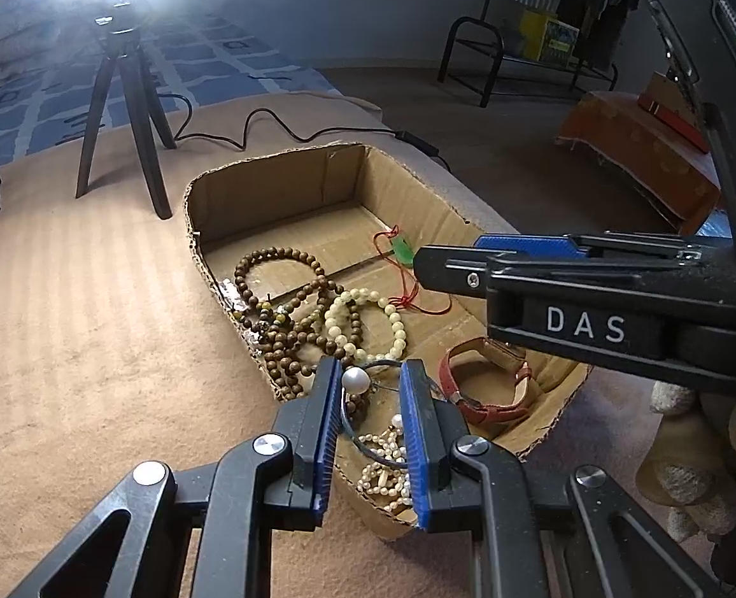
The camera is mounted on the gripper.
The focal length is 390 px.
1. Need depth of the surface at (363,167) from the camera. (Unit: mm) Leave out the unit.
336
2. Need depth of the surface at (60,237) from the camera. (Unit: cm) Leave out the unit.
27.8
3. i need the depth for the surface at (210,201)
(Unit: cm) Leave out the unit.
27.2
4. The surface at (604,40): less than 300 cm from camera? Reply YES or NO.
YES.
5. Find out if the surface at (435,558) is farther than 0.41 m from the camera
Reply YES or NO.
NO.
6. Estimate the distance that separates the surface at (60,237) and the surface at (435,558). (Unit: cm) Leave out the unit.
38.8
